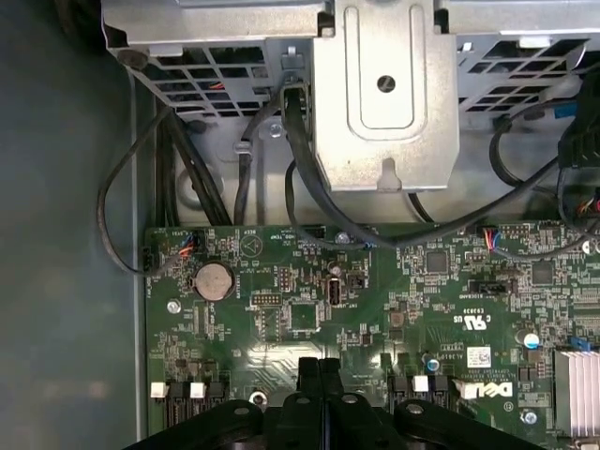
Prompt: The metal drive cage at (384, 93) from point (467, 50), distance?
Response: 40 millimeters

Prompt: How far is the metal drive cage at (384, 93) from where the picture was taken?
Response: 125 millimeters

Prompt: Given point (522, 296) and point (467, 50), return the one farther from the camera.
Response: Point (522, 296)

